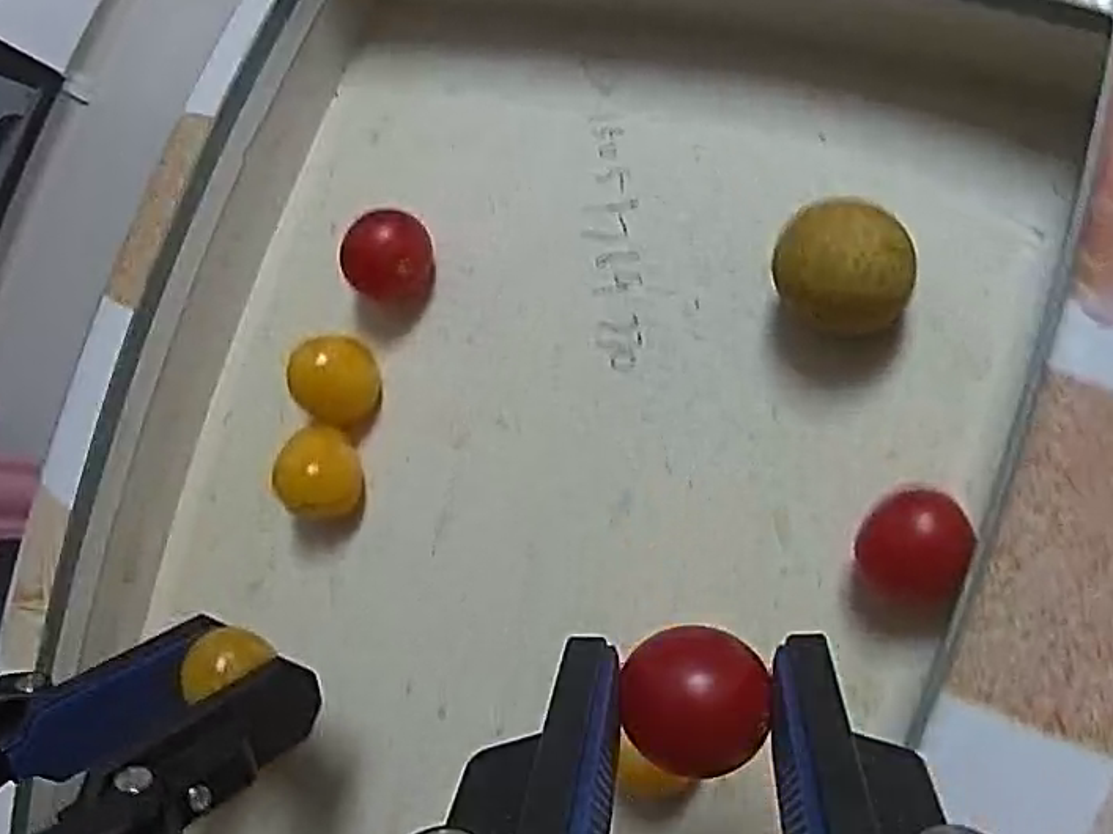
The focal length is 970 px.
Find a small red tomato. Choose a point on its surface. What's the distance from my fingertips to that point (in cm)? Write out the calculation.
Where the fingertips would meet: at (696, 694), depth ≈ 12.9 cm
Small red tomato: at (918, 542), depth ≈ 16.3 cm
Ahead = object depth - fingertip depth = 16.3 - 12.9 = 3.4 cm
Right of the fingertips ≈ 3.9 cm
Down from the fingertips ≈ -1.7 cm
Distance = sqrt(ahead^2 + right^2 + down^2) = sqrt(3.4^2 + 3.9^2 + (-1.7)^2) = 5.4 cm
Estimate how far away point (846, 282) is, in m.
0.171
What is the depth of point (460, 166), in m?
0.232
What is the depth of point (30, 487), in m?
1.048
